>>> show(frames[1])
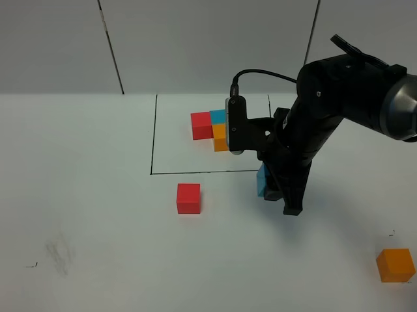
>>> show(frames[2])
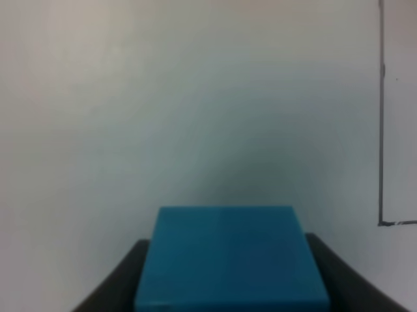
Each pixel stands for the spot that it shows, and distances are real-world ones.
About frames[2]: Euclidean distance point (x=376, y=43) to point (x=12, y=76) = 20.1 centimetres
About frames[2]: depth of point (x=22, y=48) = 20.2 centimetres
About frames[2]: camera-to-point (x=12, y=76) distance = 20.7 centimetres
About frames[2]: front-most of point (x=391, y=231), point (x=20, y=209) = point (x=20, y=209)
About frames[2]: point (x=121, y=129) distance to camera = 21.4 centimetres
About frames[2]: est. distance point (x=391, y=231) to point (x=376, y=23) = 12.6 centimetres
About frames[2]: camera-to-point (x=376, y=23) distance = 22.5 centimetres
